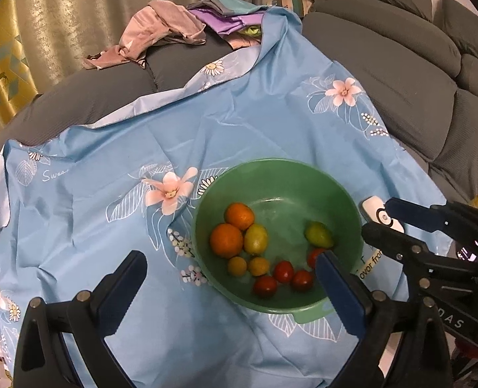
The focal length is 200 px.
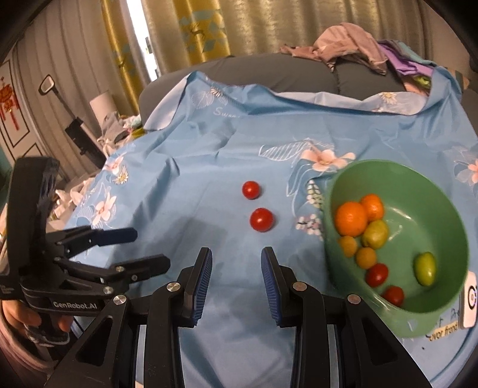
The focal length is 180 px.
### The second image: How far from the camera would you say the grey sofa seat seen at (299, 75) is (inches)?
18

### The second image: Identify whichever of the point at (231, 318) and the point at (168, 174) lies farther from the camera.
point at (168, 174)

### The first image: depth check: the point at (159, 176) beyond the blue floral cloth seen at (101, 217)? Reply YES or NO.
YES

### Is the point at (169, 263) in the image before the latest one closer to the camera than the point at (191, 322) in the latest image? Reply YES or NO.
NO

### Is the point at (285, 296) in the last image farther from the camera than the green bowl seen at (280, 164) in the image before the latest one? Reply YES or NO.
NO

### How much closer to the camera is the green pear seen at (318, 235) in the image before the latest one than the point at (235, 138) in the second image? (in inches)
6

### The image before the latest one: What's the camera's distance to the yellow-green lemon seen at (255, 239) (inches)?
10

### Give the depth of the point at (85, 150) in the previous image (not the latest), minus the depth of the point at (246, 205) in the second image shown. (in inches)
5

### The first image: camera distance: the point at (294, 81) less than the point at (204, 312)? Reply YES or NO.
NO

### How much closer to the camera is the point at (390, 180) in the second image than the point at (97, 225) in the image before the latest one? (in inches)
3

